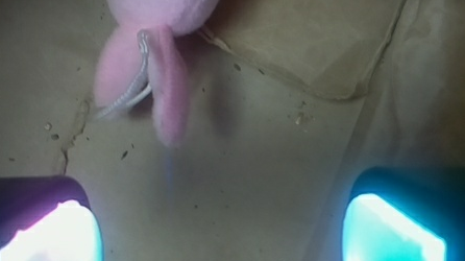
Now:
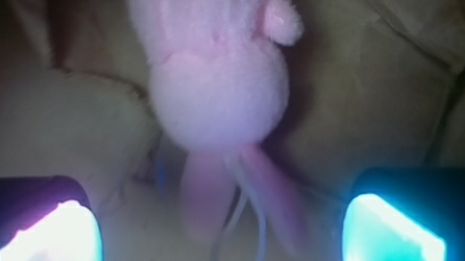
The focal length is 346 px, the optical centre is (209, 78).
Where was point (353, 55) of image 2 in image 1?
out of view
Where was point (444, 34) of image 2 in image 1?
out of view
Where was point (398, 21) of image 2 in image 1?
out of view
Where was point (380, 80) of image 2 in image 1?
out of view
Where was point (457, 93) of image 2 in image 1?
out of view
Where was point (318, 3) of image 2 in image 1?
out of view
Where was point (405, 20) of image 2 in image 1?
out of view
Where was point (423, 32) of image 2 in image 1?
out of view
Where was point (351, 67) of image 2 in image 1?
out of view
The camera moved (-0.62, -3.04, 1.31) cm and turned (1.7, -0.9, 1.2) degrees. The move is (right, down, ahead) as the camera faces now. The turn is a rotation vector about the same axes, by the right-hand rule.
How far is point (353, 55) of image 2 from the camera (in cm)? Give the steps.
Match in image 1: out of view, so can't triangulate
Depth by eye ≈ 10.9 cm
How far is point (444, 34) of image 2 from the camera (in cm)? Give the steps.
Match in image 1: out of view, so can't triangulate
Depth by eye ≈ 9.7 cm
